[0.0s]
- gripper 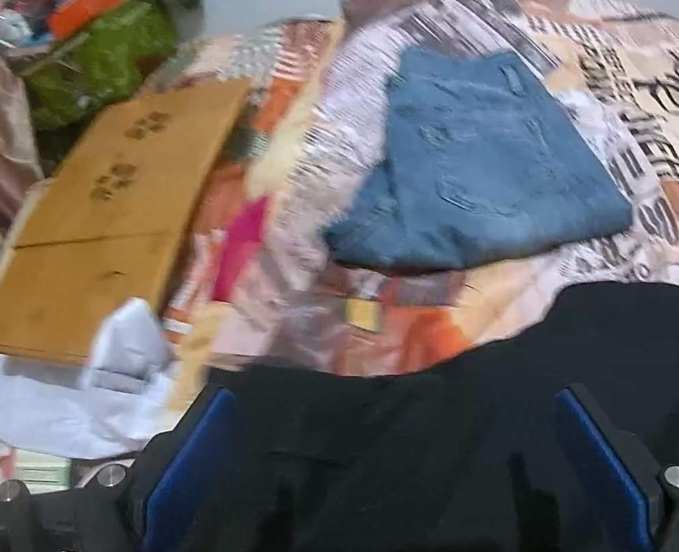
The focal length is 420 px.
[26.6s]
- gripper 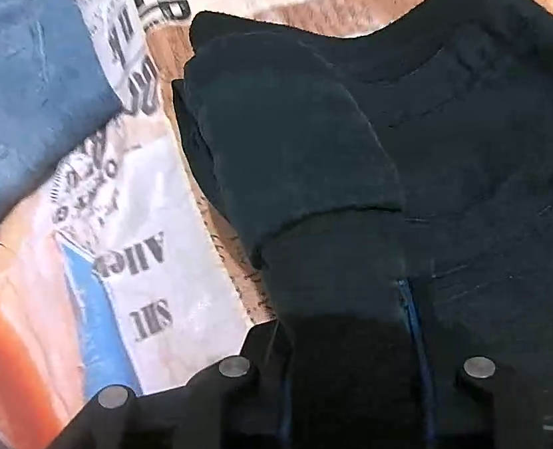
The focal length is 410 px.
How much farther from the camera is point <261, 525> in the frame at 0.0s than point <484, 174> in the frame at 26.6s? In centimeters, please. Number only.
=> 3.6
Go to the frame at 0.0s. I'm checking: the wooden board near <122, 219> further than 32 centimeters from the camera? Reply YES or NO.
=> YES
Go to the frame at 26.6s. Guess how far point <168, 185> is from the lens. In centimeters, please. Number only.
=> 22.3
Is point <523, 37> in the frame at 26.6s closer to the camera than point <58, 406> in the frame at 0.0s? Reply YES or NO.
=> YES
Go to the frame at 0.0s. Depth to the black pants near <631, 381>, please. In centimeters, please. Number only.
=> 16.2
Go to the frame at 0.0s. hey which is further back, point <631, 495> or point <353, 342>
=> point <353, 342>
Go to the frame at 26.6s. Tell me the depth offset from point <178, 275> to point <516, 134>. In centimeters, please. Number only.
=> -6.2
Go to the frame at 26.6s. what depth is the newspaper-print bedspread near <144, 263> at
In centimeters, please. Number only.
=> 20.6
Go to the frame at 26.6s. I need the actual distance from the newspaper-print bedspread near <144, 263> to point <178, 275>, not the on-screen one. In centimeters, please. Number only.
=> 2.1
